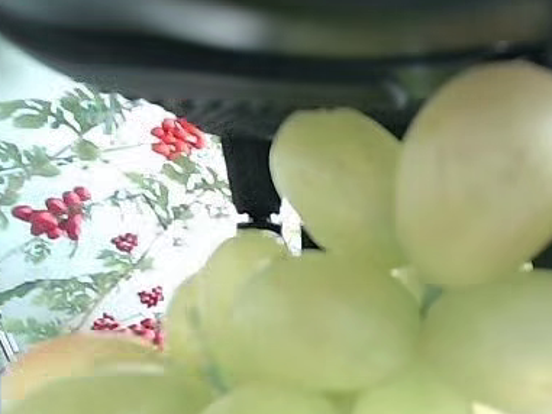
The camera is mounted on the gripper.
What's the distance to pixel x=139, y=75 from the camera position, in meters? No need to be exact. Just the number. 0.07
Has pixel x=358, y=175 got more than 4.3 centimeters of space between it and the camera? yes
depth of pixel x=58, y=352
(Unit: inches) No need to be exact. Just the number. 3
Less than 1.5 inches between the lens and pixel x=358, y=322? no
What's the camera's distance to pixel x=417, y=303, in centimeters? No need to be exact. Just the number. 6
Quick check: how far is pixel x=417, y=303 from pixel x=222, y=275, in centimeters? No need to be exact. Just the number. 4
